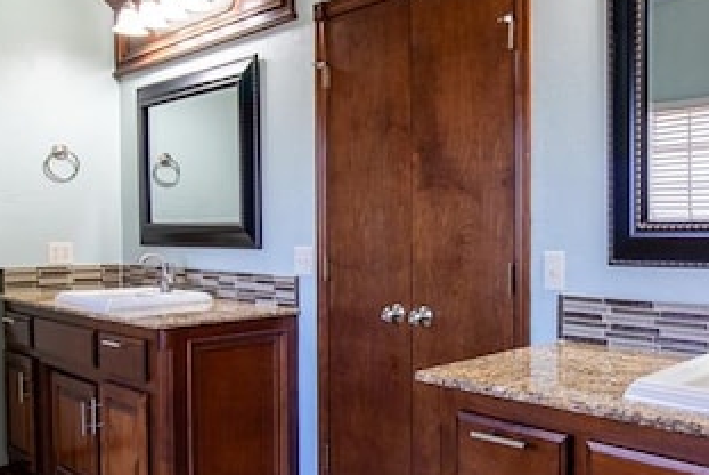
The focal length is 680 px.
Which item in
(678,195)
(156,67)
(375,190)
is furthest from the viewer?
(156,67)

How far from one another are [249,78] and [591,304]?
1.83m

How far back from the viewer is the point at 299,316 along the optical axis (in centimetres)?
279

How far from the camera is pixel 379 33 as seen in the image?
2.44m

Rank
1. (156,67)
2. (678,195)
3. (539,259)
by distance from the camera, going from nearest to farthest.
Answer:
(678,195)
(539,259)
(156,67)

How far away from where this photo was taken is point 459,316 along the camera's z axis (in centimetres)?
214

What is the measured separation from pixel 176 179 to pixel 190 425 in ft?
4.64

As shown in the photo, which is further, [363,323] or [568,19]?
[363,323]

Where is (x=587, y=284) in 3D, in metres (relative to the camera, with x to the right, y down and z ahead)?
(0.65, 0.13, 1.80)

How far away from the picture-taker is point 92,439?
9.52ft

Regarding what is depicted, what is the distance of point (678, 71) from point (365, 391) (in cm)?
152

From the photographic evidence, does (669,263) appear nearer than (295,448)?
Yes

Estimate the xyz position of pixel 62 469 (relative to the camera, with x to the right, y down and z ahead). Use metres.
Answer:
(-1.20, 1.00, 3.17)

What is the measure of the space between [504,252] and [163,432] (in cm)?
134

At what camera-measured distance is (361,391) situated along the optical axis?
2.50 metres

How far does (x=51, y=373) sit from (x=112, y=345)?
0.71 metres

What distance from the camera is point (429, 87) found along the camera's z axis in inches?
88.5

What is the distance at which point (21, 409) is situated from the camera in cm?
351

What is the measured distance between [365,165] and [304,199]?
0.37 m

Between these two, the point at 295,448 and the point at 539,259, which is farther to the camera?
the point at 295,448

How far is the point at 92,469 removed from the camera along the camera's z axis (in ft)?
9.55

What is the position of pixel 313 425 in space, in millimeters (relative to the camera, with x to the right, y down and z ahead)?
(-145, 743, 2727)

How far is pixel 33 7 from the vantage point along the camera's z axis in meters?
3.80
